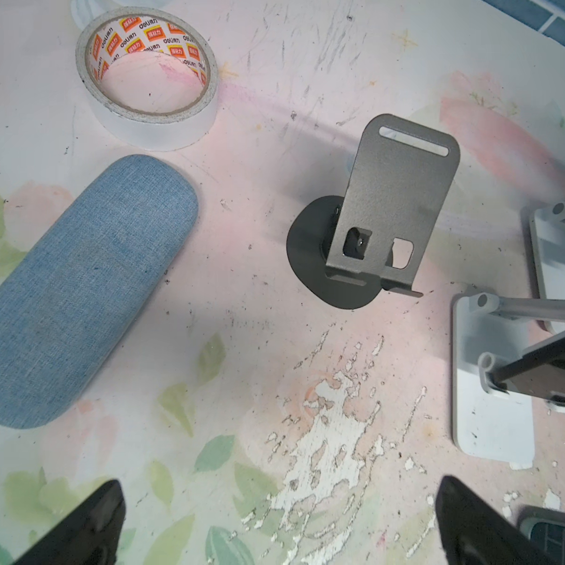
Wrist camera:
How much reach is still needed along the approach axis to get level with the blue case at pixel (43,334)? Report lengths in inches.
Around 3.1 inches
how far is the blue case off the gripper centerline, left or right? Report lengths in inches.
Left 4.6 inches
Per the end effector's camera, does it need to go up or down to point at the tape roll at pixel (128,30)?
Up
In the gripper's own frame, where vertically is the blue case compared with the gripper's line of pointing? Report lengths in inches.
Up 0.2 inches
Does the tape roll lie on the left-hand or right-hand side of the gripper?
Left
